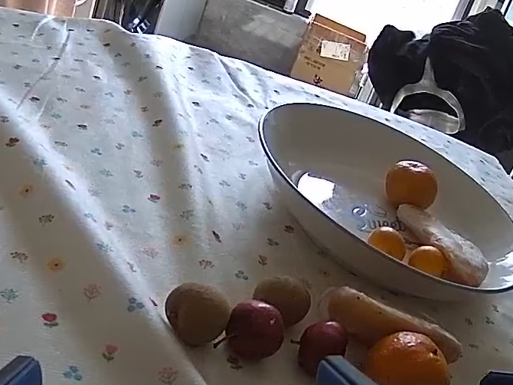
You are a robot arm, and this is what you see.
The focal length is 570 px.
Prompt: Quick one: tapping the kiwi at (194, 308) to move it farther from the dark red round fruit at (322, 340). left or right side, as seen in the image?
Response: Right

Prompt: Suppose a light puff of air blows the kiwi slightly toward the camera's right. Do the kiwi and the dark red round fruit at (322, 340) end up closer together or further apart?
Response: Closer together

